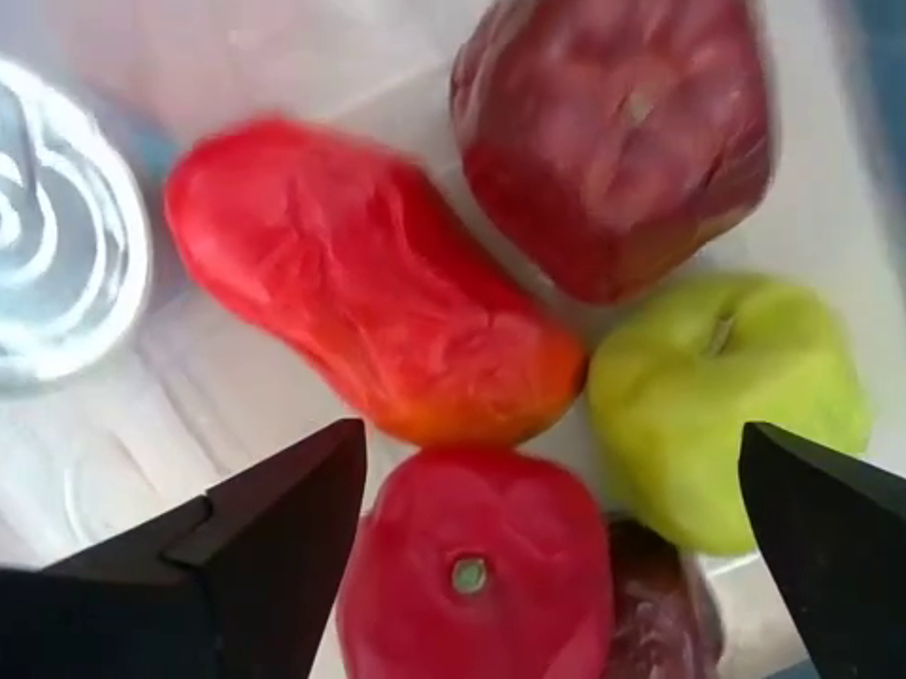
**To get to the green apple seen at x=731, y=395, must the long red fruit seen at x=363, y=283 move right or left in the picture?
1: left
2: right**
2

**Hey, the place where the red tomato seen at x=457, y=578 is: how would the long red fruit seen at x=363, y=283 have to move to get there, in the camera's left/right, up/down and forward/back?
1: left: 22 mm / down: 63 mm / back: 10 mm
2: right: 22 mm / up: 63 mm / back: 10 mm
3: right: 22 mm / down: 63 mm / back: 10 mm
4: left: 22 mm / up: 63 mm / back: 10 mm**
3

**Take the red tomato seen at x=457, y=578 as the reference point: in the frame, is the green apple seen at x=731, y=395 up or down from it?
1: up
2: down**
1

